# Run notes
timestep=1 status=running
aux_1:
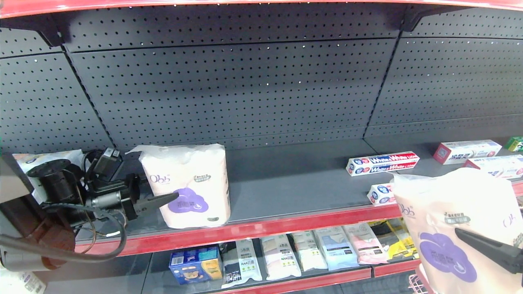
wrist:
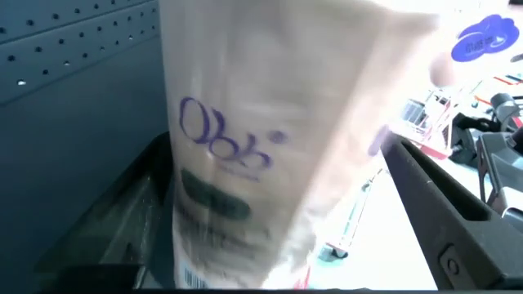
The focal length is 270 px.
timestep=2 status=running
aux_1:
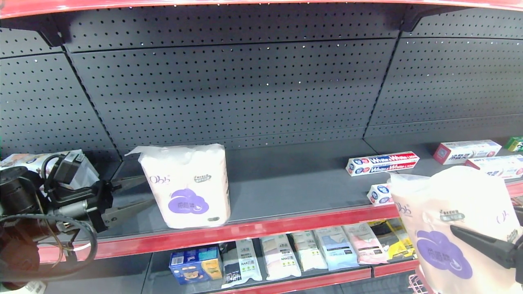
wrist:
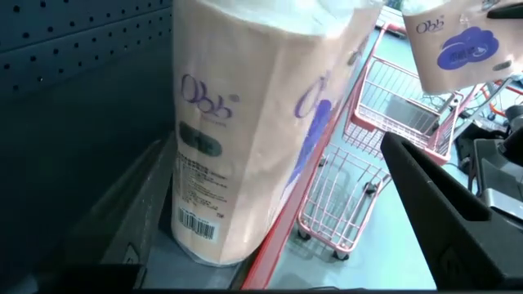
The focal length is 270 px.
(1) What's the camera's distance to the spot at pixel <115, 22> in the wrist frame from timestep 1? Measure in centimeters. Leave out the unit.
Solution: 33.4
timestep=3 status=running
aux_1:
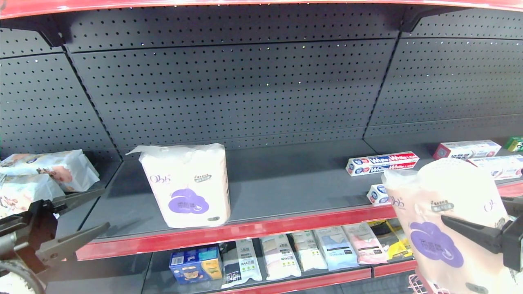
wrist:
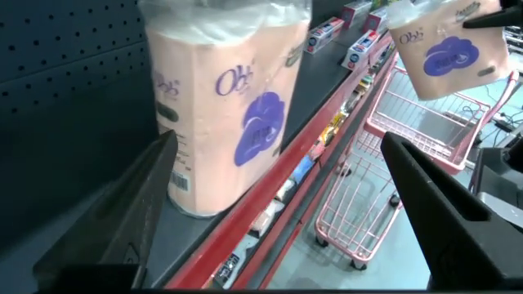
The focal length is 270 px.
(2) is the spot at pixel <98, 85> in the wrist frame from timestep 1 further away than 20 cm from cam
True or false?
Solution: True
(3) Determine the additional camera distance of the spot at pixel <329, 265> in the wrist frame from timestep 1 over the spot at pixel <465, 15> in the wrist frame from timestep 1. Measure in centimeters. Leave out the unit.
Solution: 85.7
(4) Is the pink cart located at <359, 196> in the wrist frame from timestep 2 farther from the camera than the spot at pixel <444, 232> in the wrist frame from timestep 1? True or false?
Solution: True
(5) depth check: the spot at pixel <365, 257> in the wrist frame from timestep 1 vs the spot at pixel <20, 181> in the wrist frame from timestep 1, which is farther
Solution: spot at pixel <365, 257> in the wrist frame from timestep 1
